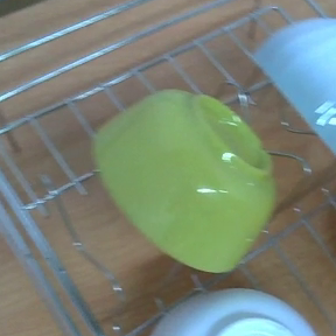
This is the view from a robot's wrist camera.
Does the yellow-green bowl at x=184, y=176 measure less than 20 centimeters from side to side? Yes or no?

Yes

